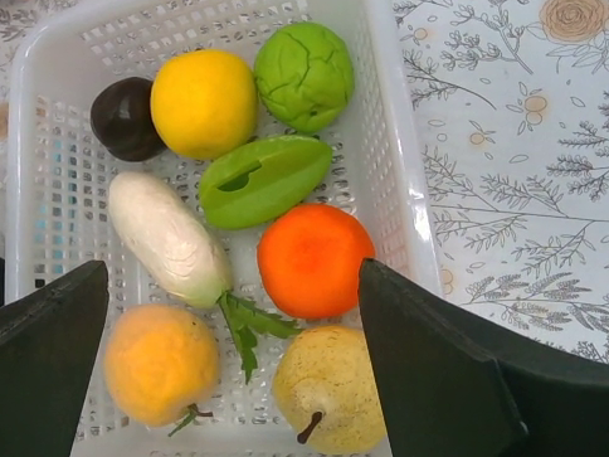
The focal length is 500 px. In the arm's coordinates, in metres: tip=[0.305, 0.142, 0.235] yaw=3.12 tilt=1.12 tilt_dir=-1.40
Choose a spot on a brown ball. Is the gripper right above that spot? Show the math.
Brown ball: pixel (126, 118)
Going straight down, the gripper lands at: (332, 293)
Error right in the image: about -0.146 m
Error up in the image: about 0.129 m
Image right, in the arm's axes = (cos(yaw), sin(yaw)) = (cos(3.12), sin(3.12)) = (-1.000, 0.022)
Image up, in the arm's axes = (-sin(yaw), cos(yaw)) = (-0.022, -1.000)
Move = error right * image right + error up * image up = -0.146 * (-1.000, 0.022) + 0.129 * (-0.022, -1.000) = (0.143, -0.132) m
Target = tip + move = (0.305, 0.142) + (0.143, -0.132) = (0.448, 0.010) m
Length of the move = sqrt(0.143^2 + (-0.132)^2) = 0.195 m
Lined up (within 0.02 m)? 0.195 >= 0.02, so no
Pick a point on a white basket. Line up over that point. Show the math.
White basket: pixel (24, 152)
Going straight down, the gripper lands at: (332, 293)
Error right in the image: about -0.203 m
Error up in the image: about 0.098 m
Image right, in the arm's axes = (cos(yaw), sin(yaw)) = (cos(3.12), sin(3.12)) = (-1.000, 0.022)
Image up, in the arm's axes = (-sin(yaw), cos(yaw)) = (-0.022, -1.000)
Move = error right * image right + error up * image up = -0.203 * (-1.000, 0.022) + 0.098 * (-0.022, -1.000) = (0.201, -0.102) m
Target = tip + move = (0.305, 0.142) + (0.201, -0.102) = (0.506, 0.040) m
Length of the move = sqrt(0.201^2 + (-0.102)^2) = 0.225 m
Lined up before the move (within 0.02 m)? 0.225 >= 0.02, so no
